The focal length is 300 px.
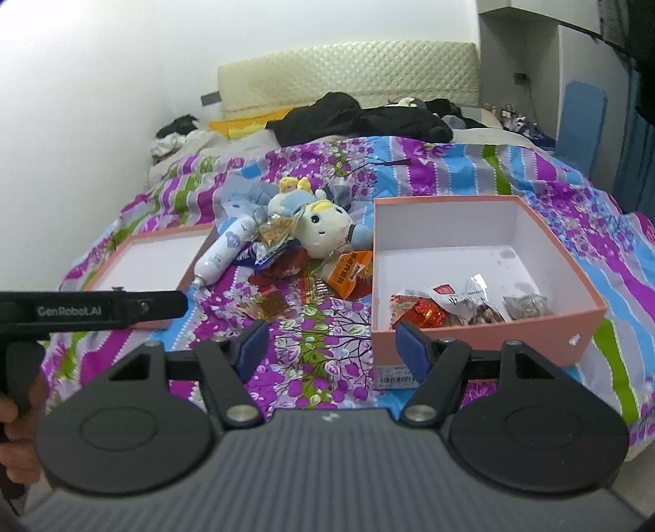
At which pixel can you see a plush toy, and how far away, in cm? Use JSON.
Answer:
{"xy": [324, 225], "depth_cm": 57.9}

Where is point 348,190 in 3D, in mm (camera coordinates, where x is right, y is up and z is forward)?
(40, 158, 755)

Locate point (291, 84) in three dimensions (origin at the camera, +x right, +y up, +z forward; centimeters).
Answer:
(-28.2, 115.7, 184.2)

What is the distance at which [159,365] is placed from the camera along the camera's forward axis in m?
0.070

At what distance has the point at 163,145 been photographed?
177.2 centimetres

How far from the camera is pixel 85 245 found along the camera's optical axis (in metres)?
1.218

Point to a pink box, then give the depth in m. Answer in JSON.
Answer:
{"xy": [487, 336], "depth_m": 0.290}

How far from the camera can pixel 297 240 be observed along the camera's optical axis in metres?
0.588

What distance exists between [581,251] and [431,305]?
0.435m

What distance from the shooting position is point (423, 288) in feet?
1.724

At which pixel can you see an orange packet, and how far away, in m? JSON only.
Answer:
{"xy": [348, 268], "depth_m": 0.530}

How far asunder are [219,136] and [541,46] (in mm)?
2109

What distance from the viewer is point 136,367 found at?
7.2 cm

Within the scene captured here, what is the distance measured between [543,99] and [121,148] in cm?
277.9

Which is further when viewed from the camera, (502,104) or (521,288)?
(502,104)

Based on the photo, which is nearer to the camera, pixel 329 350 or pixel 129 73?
pixel 329 350

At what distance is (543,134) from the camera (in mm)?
1570

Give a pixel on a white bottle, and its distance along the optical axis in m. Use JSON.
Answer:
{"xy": [223, 254], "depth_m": 0.623}

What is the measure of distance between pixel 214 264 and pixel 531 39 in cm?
235.2

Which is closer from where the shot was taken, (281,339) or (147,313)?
(147,313)

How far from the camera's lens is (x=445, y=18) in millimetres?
1526
